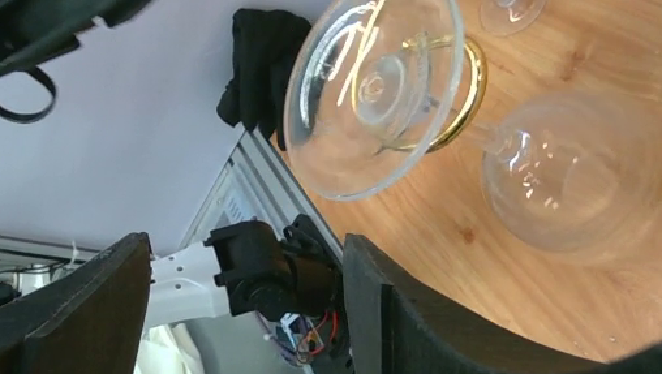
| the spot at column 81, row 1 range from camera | 22.4 cm |
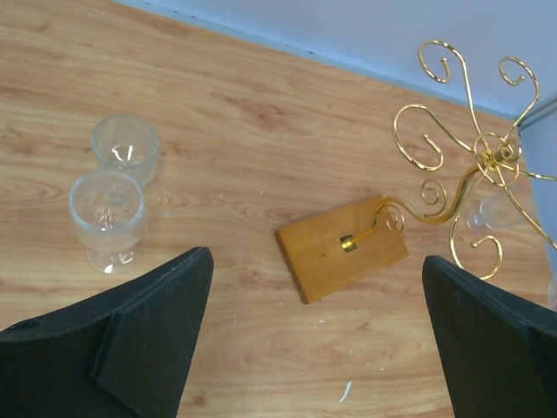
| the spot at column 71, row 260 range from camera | 48.4 cm |
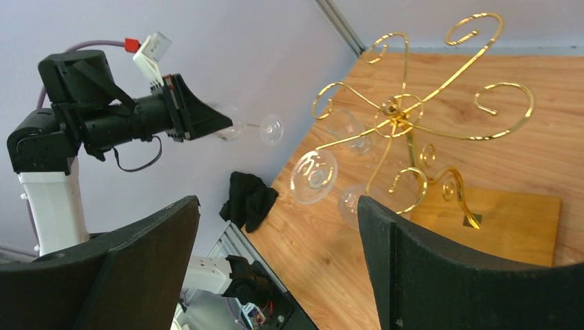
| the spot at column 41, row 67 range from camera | 33.6 cm |
